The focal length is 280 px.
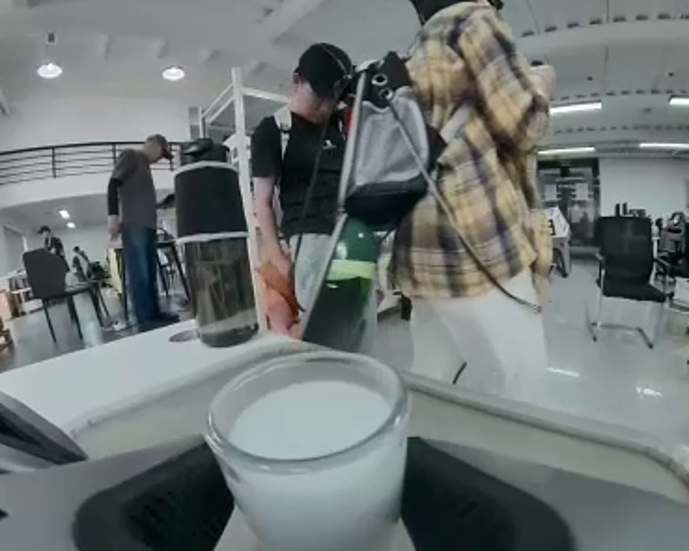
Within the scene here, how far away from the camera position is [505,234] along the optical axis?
1.572ft

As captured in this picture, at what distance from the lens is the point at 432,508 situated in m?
0.07

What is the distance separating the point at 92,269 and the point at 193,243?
4572mm

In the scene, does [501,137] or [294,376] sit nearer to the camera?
[294,376]

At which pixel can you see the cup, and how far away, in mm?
[307,469], 56 mm

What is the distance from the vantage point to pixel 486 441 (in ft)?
0.47

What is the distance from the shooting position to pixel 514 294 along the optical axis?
0.49 metres

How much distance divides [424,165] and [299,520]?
0.54 meters

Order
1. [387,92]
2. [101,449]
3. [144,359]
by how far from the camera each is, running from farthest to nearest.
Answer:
[387,92] > [144,359] > [101,449]

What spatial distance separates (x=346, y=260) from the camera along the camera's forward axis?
1.628 ft

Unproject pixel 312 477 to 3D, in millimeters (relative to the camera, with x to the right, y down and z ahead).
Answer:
(-7, 47, 56)

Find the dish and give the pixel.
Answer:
[618, 454]

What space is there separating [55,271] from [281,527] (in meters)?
2.81

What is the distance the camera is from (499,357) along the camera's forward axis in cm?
51.0

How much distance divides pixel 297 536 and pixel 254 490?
2.1cm

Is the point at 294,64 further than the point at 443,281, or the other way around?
the point at 294,64

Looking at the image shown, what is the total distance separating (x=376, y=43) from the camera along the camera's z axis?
8.966 ft

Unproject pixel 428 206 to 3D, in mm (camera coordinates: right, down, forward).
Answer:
(158, -130, 523)

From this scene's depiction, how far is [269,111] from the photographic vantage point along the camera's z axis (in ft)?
6.56
